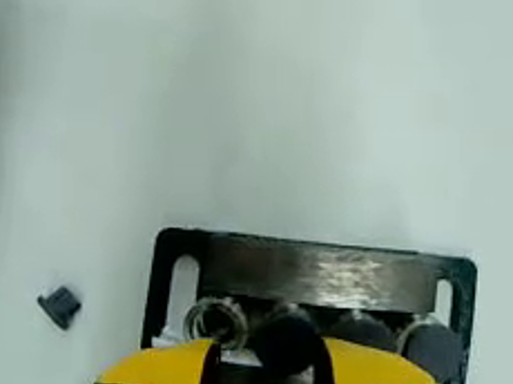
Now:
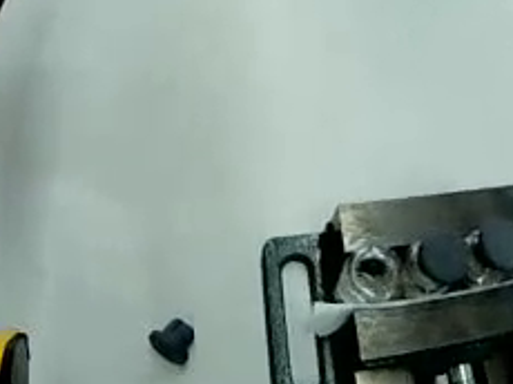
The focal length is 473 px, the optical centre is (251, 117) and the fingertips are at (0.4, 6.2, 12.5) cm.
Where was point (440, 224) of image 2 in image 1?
[326, 287]
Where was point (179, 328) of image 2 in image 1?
[63, 298]
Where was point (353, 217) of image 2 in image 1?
[226, 254]
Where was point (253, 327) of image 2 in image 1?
[131, 314]
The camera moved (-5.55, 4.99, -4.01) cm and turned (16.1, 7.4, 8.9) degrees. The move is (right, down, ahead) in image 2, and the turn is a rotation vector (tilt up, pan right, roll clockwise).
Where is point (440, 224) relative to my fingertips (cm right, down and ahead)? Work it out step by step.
Match in image 1: (326, 287)
Lens distortion: large, but it has little effect on this depth
Without the rotation = (326, 287) rotated by (-16.1, -7.4, -8.9) degrees = (311, 442)
Disparity in y = 442 - 224 = 218 px
Pixels from centre = 442 - 117 = 325 px
Depth = (focal length * move down - pixels from centre * move ahead) / disparity = (473 * 4.99 - 325 * (-4.01)) / 218 = (2360.27 - (-1303.25)) / 218 = 3663.52 / 218 = 16.8 cm
Right of the camera ≈ 7.2 cm
Down from the camera ≈ 4.1 cm
Offset = (right, down, depth) - fingertips = (7.2, 4.1, 16.8) - (0.4, 6.2, 12.5) = (6.8, -2.1, 4.3) cm
Between the fingers? no
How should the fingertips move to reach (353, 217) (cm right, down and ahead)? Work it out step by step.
Match in image 1: (226, 254)
Lens distortion: small
Without the rotation = (226, 254) rotated by (-16.1, -7.4, -8.9) degrees = (192, 426)
Disparity in y = 426 - 217 = 209 px
Pixels from centre = 426 - 117 = 309 px
Depth = (focal length * move down - pixels from centre * move ahead) / disparity = (473 * 4.99 - 309 * (-4.01)) / 209 = (2360.27 - (-1239.09)) / 209 = 3599.36 / 209 = 17.2 cm
Right of the camera = (x - centre x) * depth / focal length = (353 - 251) * 17.2 / 473 = 3.7 cm
Down from the camera = (y - centre y) * depth / focal length = (217 - 117) * 17.2 / 473 = 3.6 cm
Offset = (right, down, depth) - fingertips = (3.7, 3.6, 17.2) - (0.4, 6.2, 12.5) = (3.3, -2.6, 4.7) cm
Between the fingers? no
